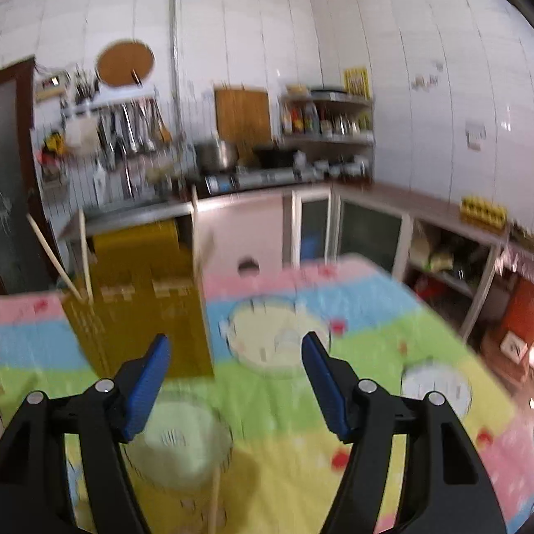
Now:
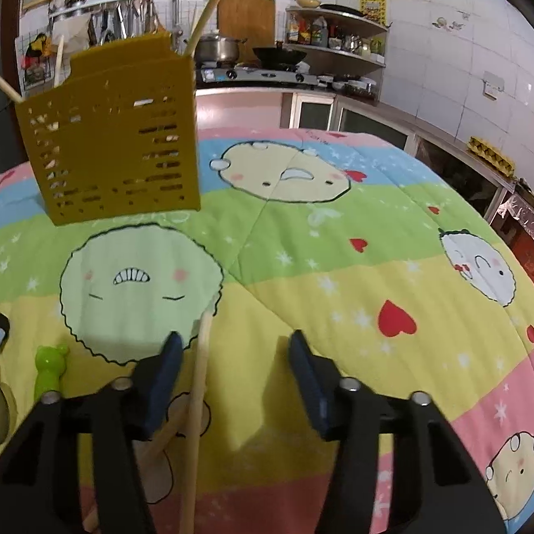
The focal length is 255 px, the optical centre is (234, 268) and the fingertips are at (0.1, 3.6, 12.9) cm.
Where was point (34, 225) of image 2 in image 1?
[83, 377]
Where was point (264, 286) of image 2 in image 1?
[258, 444]
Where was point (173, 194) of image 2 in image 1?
[192, 365]
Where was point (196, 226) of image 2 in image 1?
[212, 397]
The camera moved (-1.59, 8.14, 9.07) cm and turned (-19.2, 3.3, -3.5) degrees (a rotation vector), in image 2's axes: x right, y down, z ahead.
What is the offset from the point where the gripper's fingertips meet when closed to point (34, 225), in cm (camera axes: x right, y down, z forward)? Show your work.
Same point in image 1: (83, 377)
Lens distortion: too large to triangulate
Depth by eye ≈ 19.7 cm
Right of the camera ≈ -20.4 cm
Down from the camera ≈ -4.4 cm
From the fingertips = (right, down, depth) − fingertips = (-20.4, -4.4, 19.7) − (0.1, 3.6, 12.9) = (-20.5, -8.0, 6.8) cm
Between the fingers? no
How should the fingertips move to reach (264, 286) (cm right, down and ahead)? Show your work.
Same point in image 1: (258, 444)
Lens distortion: too large to triangulate
Depth by eye ≈ 15.0 cm
Right of the camera = (x − centre x) × depth ÷ focal length = (264 − 234) × 15.0 ÷ 255 = 1.8 cm
Down from the camera = (y − centre y) × depth ÷ focal length = (286 − 268) × 15.0 ÷ 255 = 1.1 cm
From the fingertips = (right, down, depth) − fingertips = (1.8, 1.1, 15.0) − (0.1, 3.6, 12.9) = (1.7, -2.5, 2.1) cm
Between the fingers? no
